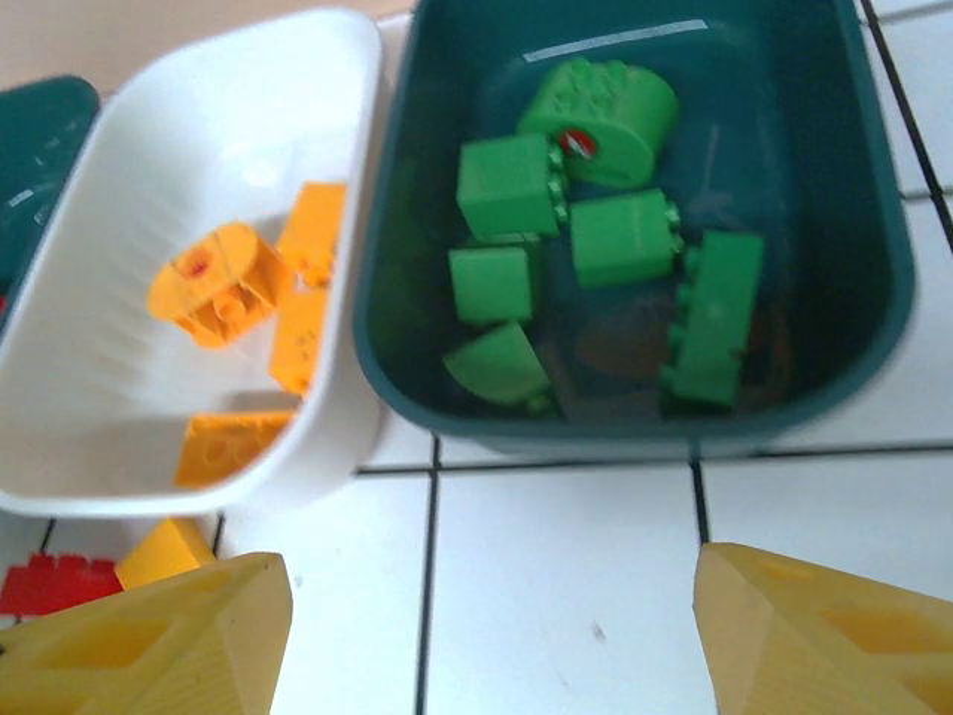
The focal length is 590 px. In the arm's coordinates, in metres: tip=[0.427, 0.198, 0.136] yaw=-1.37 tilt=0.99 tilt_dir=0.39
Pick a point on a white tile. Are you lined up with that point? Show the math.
White tile: pixel (563, 574)
Going straight down, the gripper lands at: (594, 633)
Gap right in the picture ≈ -0.008 m
Gap up in the picture ≈ 0.020 m
Picture right, in the arm's axes = (cos(yaw), sin(yaw)) = (cos(-1.37), sin(-1.37)) = (0.199, -0.980)
Picture up, in the arm's axes = (-sin(yaw), cos(yaw)) = (0.980, 0.199)
Move = gap right × picture right + gap up × picture up = -0.008 × (0.199, -0.980) + 0.020 × (0.980, 0.199) = (0.018, 0.012) m
Target = tip + move = (0.427, 0.198) + (0.018, 0.012) = (0.445, 0.210) m
Length of the move = √(0.018² + 0.012²) = 0.022 m
Lined up (within 0.02 m)? 0.022 ≥ 0.02, so no
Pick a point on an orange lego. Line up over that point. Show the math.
Orange lego: pixel (230, 282)
Going straight down, the gripper lands at: (594, 633)
Gap right in the picture ≈ -0.142 m
Gap up in the picture ≈ 0.148 m
Picture right, in the arm's axes = (cos(yaw), sin(yaw)) = (cos(-1.37), sin(-1.37)) = (0.199, -0.980)
Picture up, in the arm's axes = (-sin(yaw), cos(yaw)) = (0.980, 0.199)
Move = gap right × picture right + gap up × picture up = -0.142 × (0.199, -0.980) + 0.148 × (0.980, 0.199) = (0.117, 0.169) m
Target = tip + move = (0.427, 0.198) + (0.117, 0.169) = (0.544, 0.367) m
Length of the move = √(0.117² + 0.169²) = 0.206 m
Lined up before the move (within 0.02 m)? 0.206 ≥ 0.02, so no
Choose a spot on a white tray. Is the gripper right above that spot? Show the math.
White tray: pixel (213, 137)
Going straight down, the gripper lands at: (594, 633)
Gap right in the picture ≈ -0.185 m
Gap up in the picture ≈ 0.267 m
Picture right, in the arm's axes = (cos(yaw), sin(yaw)) = (cos(-1.37), sin(-1.37)) = (0.199, -0.980)
Picture up, in the arm's axes = (-sin(yaw), cos(yaw)) = (0.980, 0.199)
Move = gap right × picture right + gap up × picture up = -0.185 × (0.199, -0.980) + 0.267 × (0.980, 0.199) = (0.225, 0.234) m
Target = tip + move = (0.427, 0.198) + (0.225, 0.234) = (0.652, 0.432) m
Length of the move = √(0.225² + 0.234²) = 0.325 m
Lined up (within 0.02 m)? 0.325 ≥ 0.02, so no
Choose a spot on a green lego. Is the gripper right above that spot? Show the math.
Green lego: pixel (611, 112)
Going straight down, the gripper lands at: (594, 633)
Gap right in the picture ≈ 0.034 m
Gap up in the picture ≈ 0.189 m
Picture right, in the arm's axes = (cos(yaw), sin(yaw)) = (cos(-1.37), sin(-1.37)) = (0.199, -0.980)
Picture up, in the arm's axes = (-sin(yaw), cos(yaw)) = (0.980, 0.199)
Move = gap right × picture right + gap up × picture up = 0.034 × (0.199, -0.980) + 0.189 × (0.980, 0.199) = (0.192, 0.004) m
Target = tip + move = (0.427, 0.198) + (0.192, 0.004) = (0.619, 0.202) m
Length of the move = √(0.192² + 0.004²) = 0.192 m
Lined up (within 0.02 m)? 0.192 ≥ 0.02, so no
